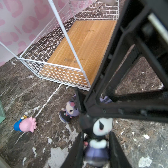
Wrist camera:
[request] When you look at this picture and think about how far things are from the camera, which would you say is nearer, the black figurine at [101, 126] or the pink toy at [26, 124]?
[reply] the black figurine
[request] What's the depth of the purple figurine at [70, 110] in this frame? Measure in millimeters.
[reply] 203 mm
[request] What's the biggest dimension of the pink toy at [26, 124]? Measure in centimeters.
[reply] 5.1 cm
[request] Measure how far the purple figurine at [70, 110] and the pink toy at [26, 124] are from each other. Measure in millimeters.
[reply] 110 mm
